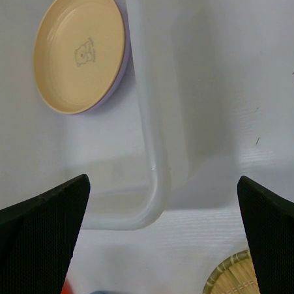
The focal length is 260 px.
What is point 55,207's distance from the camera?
0.110m

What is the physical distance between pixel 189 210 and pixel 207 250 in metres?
0.053

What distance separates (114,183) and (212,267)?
0.607ft

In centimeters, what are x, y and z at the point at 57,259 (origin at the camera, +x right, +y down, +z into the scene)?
(-3.8, 4.8, 11.2)

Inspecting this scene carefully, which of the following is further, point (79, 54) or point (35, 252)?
point (79, 54)

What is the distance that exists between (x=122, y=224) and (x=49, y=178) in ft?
0.863

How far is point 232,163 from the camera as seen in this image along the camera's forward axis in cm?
29.9

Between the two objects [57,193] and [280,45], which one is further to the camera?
[280,45]

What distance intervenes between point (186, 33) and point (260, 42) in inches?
4.07

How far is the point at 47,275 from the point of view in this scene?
0.341 ft

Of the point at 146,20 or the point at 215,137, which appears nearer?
the point at 146,20

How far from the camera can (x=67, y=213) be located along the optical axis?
123 mm

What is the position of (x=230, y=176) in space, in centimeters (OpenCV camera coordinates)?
(10.1, 3.5, 29.9)

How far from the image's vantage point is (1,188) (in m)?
0.392

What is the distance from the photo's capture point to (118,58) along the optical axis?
1.266ft

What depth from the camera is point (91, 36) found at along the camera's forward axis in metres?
0.419

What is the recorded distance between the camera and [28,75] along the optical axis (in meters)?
0.458
